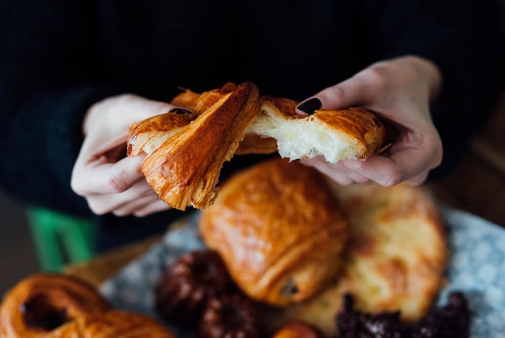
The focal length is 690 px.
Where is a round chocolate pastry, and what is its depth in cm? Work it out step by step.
Position in the image: (191, 286)
Edges: (162, 315), (219, 258)
Apparent size = sqrt((219 - 162)^2 + (315 - 258)^2) = 81 px
Actual size ≈ 5.8 cm
Distance from the camera = focal length * actual size / apparent size = 690 * 5.8 / 81 = 49.4 cm
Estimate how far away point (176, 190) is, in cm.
33.4
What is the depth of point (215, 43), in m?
0.531
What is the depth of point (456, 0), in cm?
54.0
